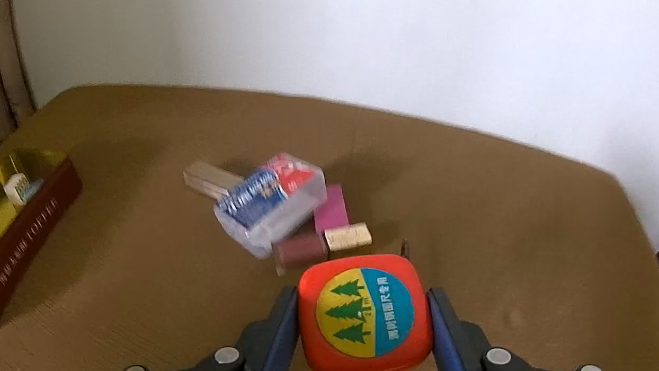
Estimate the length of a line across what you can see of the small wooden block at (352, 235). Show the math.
Real size: about 3.9 cm
Opposite edges: (326, 242), (370, 232)
Size in pixels = sqrt((370 - 326)^2 + (242 - 232)^2) = 45 px
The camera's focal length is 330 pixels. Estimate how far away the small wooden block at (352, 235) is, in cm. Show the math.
Distance from the camera = focal length * real size / size in pixels = 330 * 3.9 / 45 = 28.6 cm
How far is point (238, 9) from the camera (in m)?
0.410
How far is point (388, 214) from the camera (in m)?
0.327
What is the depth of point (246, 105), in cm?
46.0
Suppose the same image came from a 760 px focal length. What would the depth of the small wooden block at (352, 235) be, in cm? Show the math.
Distance from the camera = focal length * real size / size in pixels = 760 * 3.9 / 45 = 65.9 cm
